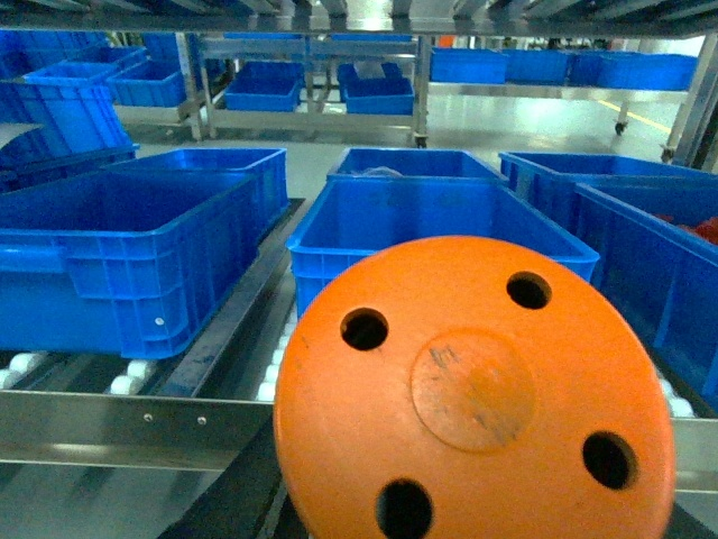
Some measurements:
distance camera to the point at <680, 152> (cm) = 113.6
the point at <315, 396> camera depth (cm) = 7.5
camera depth of the round orange cap at <471, 393> (cm) = 7.3
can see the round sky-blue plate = No
